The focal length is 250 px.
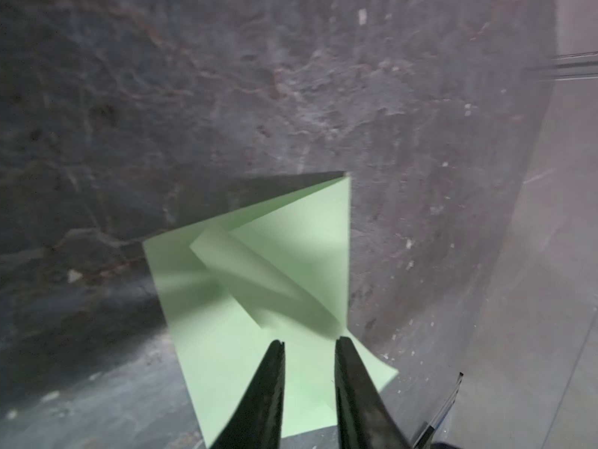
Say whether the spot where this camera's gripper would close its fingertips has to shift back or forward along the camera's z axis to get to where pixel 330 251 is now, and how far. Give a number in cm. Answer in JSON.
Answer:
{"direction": "forward", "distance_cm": 4.5}

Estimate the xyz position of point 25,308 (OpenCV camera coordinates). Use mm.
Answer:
(-69, 20, 68)

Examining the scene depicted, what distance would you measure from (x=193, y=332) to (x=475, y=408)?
0.859m

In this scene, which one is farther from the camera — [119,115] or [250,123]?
[250,123]

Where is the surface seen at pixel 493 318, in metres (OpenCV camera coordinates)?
(0.494, 0.222, 0.619)

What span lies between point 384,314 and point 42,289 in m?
0.212

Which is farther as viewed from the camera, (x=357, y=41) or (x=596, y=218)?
(x=596, y=218)

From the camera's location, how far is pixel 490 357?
62.6 centimetres

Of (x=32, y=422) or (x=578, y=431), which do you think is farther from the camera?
(x=578, y=431)

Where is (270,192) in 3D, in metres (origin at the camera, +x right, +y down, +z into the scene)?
(-0.012, -0.013, 0.105)

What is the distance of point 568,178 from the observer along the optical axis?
1.683ft

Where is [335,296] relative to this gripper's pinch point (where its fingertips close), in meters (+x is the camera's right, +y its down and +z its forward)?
(0.019, -0.005, 0.061)

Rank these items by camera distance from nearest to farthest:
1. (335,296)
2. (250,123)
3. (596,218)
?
(250,123) → (335,296) → (596,218)

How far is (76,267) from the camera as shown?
0.235 ft

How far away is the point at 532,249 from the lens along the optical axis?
561 millimetres

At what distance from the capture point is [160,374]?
0.097m

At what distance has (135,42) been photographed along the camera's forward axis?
0.065 meters

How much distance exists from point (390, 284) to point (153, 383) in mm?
172

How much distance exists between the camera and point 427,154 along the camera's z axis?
0.187 meters

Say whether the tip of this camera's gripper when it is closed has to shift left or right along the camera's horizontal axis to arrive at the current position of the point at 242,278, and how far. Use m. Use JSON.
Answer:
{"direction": "left", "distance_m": 0.027}

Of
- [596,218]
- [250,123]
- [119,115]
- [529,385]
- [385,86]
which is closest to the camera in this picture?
[119,115]

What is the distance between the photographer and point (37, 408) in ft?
0.249

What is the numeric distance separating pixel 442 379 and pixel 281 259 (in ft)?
1.765

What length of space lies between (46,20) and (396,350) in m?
0.307

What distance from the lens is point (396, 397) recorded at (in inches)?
12.10

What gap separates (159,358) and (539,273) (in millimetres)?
761

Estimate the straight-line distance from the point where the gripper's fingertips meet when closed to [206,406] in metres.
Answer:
0.055
